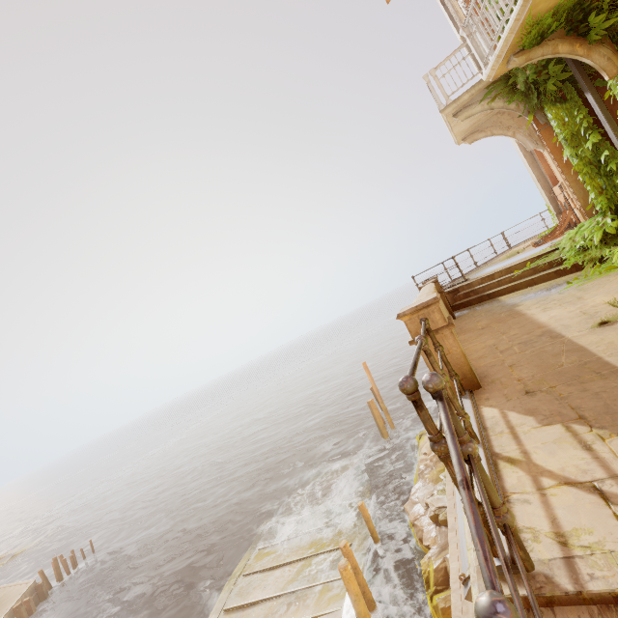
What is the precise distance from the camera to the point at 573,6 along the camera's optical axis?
5168 mm

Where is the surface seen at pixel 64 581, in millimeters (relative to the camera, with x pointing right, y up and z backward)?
(-18913, -21077, -23875)

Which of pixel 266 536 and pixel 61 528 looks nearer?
pixel 266 536

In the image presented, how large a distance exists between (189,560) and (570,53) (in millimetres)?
28160

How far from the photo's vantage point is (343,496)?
17078 millimetres

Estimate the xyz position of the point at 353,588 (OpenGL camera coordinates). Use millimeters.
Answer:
(1313, -8178, -9039)

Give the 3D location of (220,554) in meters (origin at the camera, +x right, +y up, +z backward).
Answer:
(-5.39, -15.00, -18.86)

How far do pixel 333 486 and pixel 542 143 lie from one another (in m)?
19.5

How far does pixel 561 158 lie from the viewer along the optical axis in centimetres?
770

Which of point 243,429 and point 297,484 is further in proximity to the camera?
point 243,429

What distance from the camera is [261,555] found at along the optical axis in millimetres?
15398

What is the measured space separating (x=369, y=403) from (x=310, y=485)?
680 centimetres

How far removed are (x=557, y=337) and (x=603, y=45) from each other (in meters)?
5.45

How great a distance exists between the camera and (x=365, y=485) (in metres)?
18.3

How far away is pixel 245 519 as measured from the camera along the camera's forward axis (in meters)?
21.5

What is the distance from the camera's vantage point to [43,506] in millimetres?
76438

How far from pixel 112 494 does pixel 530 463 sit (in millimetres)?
66169

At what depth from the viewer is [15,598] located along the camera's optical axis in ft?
69.0

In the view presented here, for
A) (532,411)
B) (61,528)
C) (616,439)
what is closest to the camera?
(616,439)

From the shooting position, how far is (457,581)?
21.0ft

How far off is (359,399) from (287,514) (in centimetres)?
1928

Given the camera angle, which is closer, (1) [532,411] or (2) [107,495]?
(1) [532,411]

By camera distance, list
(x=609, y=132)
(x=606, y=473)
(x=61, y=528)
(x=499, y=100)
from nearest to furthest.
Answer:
(x=606, y=473) < (x=609, y=132) < (x=499, y=100) < (x=61, y=528)
